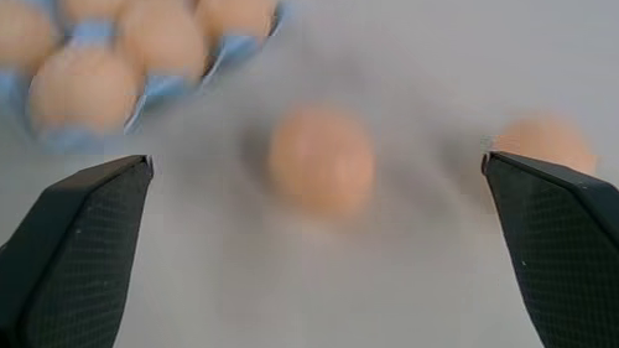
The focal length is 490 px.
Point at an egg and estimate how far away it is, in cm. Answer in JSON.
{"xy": [322, 162], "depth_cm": 17.9}
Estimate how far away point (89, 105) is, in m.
0.196
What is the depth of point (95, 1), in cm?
24.2
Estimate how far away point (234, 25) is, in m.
0.247
